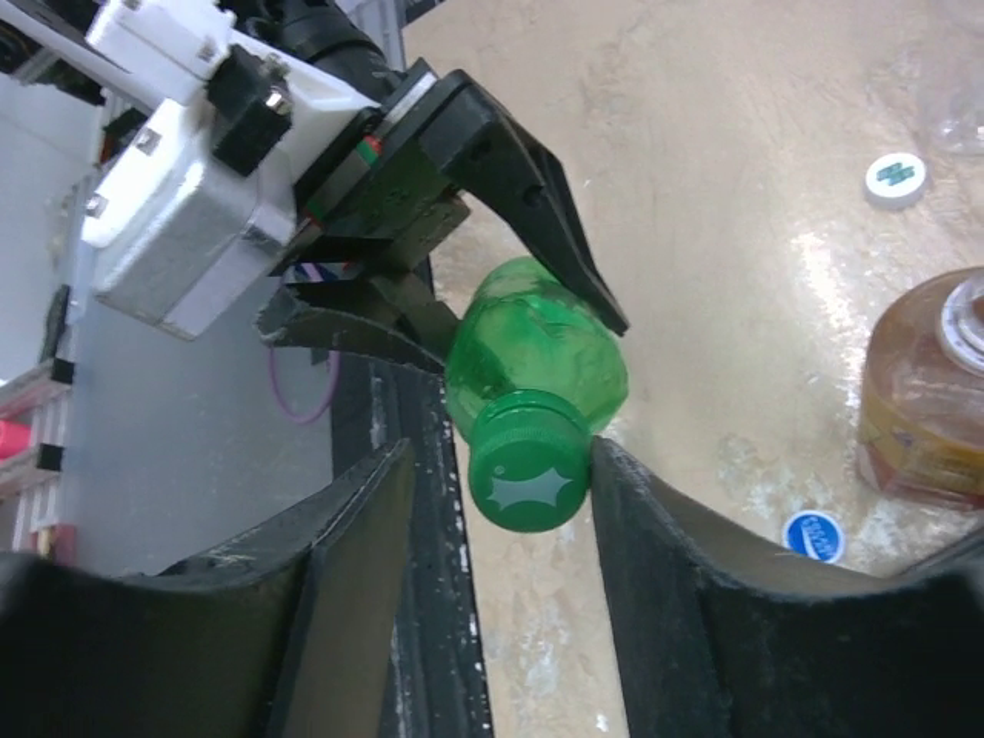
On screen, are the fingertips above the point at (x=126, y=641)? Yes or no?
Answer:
Yes.
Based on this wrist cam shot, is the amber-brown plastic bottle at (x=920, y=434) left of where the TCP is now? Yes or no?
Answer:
No
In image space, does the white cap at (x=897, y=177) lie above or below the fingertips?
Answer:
In the picture, the white cap at (x=897, y=177) is above the fingertips.
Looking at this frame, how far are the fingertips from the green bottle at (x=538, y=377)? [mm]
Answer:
Roughly 32 millimeters.
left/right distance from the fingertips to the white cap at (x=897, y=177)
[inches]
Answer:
It comes to 8.8 inches right.
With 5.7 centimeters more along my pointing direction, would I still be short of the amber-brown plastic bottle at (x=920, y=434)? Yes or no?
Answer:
No
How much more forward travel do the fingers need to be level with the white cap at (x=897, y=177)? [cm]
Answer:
The white cap at (x=897, y=177) is 22.2 centimeters ahead.
